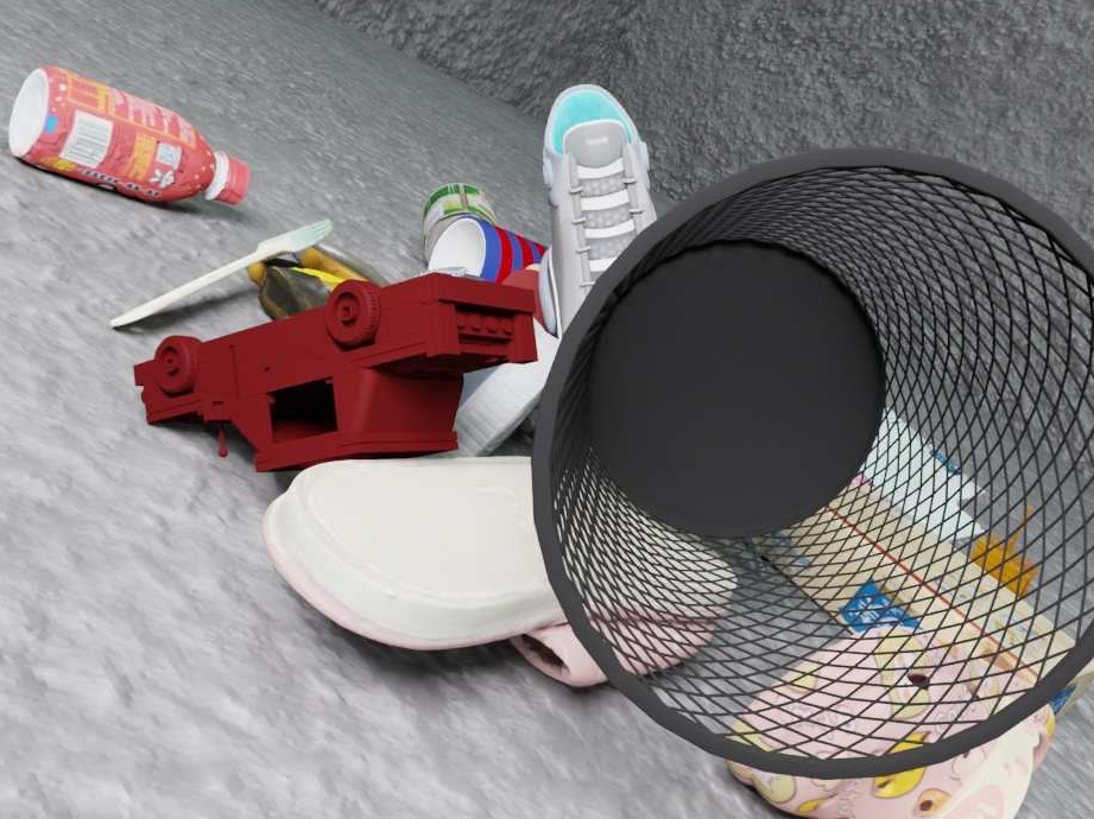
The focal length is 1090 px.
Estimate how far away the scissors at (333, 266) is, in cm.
72.9
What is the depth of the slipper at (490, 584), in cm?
45.2
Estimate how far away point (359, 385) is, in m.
0.402
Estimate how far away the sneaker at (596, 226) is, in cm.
62.5
